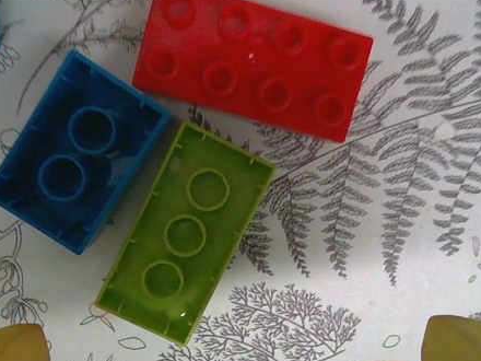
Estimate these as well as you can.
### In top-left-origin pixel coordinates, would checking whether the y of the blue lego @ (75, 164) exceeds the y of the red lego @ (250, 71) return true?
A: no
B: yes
B: yes

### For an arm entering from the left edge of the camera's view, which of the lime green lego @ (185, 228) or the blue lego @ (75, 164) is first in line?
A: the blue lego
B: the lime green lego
A: the blue lego

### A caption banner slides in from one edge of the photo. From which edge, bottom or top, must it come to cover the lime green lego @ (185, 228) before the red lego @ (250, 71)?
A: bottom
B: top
A: bottom

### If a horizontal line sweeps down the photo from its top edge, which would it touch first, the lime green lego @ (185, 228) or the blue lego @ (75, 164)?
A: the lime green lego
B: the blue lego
B: the blue lego

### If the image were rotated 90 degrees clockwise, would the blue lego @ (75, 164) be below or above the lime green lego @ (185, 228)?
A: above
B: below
A: above

